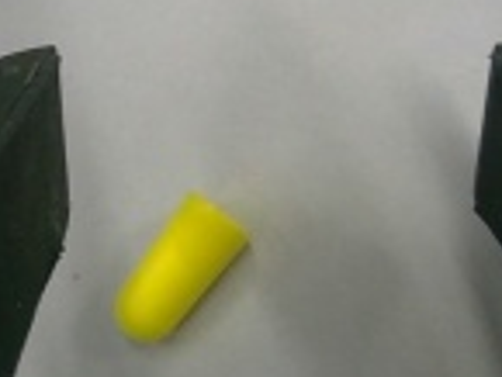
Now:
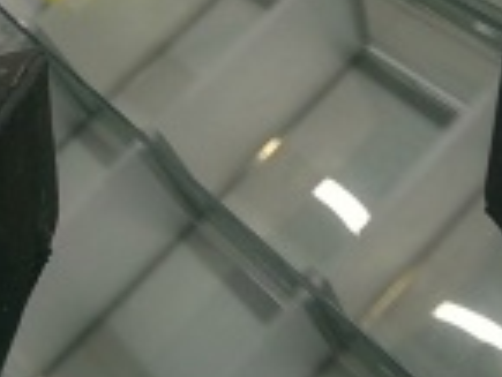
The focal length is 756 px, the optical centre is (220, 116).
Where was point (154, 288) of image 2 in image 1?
out of view
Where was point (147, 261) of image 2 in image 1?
out of view
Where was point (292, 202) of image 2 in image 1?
out of view
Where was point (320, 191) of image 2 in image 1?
out of view
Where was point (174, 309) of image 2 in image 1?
out of view
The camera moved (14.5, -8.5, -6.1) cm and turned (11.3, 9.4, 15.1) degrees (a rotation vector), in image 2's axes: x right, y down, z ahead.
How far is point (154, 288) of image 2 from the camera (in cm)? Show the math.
In image 1: out of view, so can't triangulate
Depth ≈ 18.7 cm
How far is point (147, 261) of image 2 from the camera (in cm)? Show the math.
In image 1: out of view, so can't triangulate
Depth ≈ 18.8 cm
